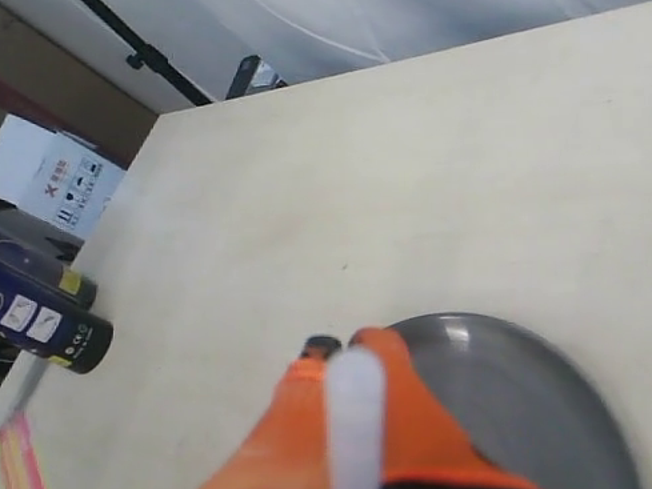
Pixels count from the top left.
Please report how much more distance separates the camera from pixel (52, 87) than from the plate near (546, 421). Around 135.0 centimeters
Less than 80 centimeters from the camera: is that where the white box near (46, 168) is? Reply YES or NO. NO
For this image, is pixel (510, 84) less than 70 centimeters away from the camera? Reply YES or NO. YES
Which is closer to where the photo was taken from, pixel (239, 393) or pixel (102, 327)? Pixel (239, 393)
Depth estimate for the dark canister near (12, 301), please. Around 65.9 centimeters
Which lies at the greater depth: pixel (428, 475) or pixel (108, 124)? Pixel (108, 124)
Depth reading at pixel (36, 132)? Around 154.9 centimeters
